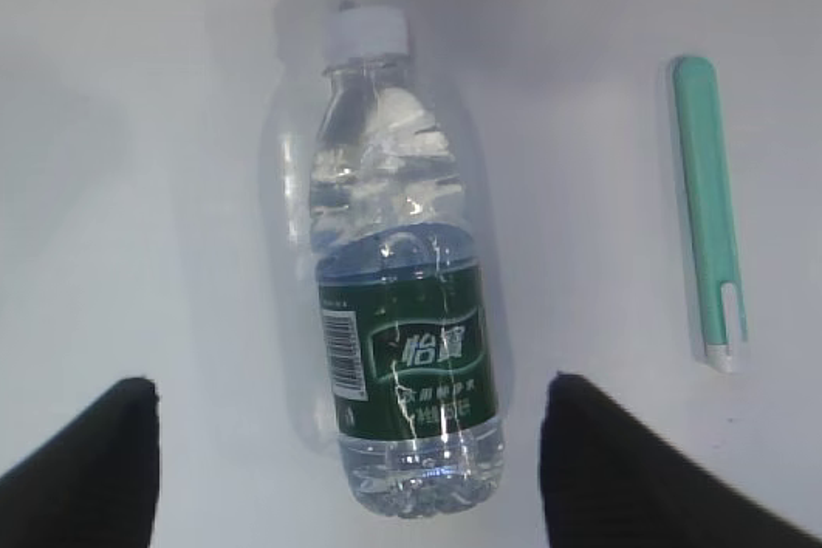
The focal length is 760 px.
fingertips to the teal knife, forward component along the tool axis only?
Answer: Around 19.4 centimeters
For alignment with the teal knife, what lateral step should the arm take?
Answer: 14.6 centimeters right
